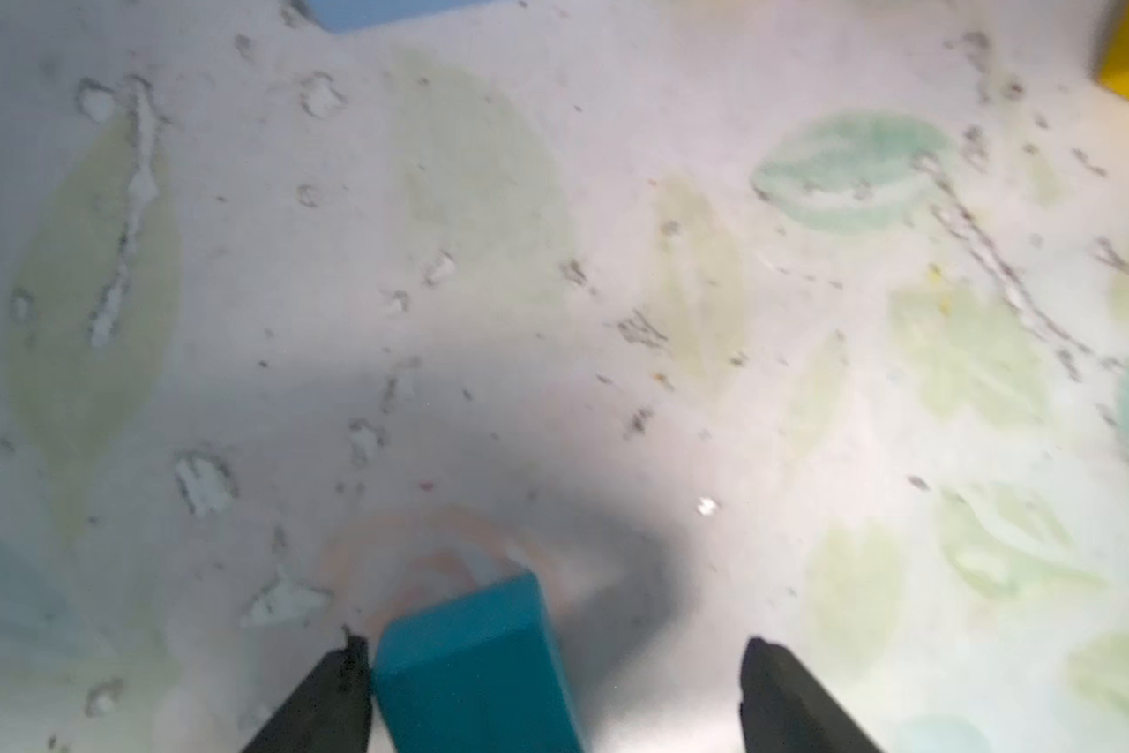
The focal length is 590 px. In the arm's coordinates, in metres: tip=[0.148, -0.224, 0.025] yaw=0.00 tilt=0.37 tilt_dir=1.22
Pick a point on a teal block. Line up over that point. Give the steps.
Teal block: pixel (481, 705)
Going straight down, the gripper lands at: (561, 641)
Offset right in the picture ≈ -0.013 m
Offset up in the picture ≈ -0.004 m
Picture right, in the arm's axes = (cos(yaw), sin(yaw)) = (cos(0.00), sin(0.00)) = (1.000, 0.000)
Picture up, in the arm's axes = (-sin(yaw), cos(yaw)) = (0.000, 1.000)
Move = offset right × picture right + offset up × picture up = -0.013 × (1.000, 0.000) + (-0.004) × (0.000, 1.000) = (-0.013, -0.004) m
Goal = tip + move = (0.148, -0.224) + (-0.013, -0.004) = (0.135, -0.228) m
Length of the move = √((-0.013)² + (-0.004)²) = 0.014 m
Lined up before the move (within 0.02 m)? 0.014 < 0.02, so yes
